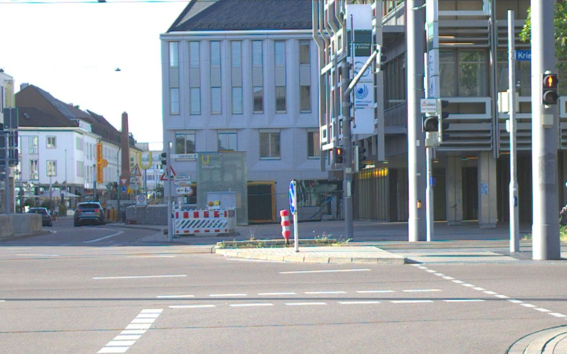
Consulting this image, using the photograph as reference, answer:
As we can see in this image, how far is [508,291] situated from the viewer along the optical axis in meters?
22.8

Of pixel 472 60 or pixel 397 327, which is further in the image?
pixel 472 60

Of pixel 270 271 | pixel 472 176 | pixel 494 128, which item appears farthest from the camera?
pixel 472 176

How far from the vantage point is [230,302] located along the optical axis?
21231mm

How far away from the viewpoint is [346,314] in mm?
19368

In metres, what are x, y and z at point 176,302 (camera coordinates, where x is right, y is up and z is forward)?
(-1.35, -1.58, 21.31)

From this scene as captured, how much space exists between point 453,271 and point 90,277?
18.8 ft

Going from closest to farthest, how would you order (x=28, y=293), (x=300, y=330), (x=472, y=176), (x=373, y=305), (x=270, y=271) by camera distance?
(x=300, y=330)
(x=373, y=305)
(x=28, y=293)
(x=270, y=271)
(x=472, y=176)

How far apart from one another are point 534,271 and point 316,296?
18.8 feet

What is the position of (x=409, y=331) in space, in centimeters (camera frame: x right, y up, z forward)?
(128, -157, 1712)

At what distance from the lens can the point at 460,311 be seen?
19.5 metres

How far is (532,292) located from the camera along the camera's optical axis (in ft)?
74.2

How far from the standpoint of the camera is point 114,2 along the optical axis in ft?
122

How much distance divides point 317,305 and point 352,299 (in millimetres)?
1205

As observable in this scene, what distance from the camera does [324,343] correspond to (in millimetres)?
15779

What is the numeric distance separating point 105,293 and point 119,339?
263 inches

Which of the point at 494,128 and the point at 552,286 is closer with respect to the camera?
the point at 552,286

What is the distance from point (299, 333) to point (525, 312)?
369 centimetres

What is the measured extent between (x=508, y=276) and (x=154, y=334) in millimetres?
9410

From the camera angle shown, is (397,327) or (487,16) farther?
(487,16)

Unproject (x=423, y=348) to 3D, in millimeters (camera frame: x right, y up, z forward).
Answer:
(1272, -1551, 15263)

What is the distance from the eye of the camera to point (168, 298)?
22.1 metres

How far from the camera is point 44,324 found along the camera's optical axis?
1831 centimetres
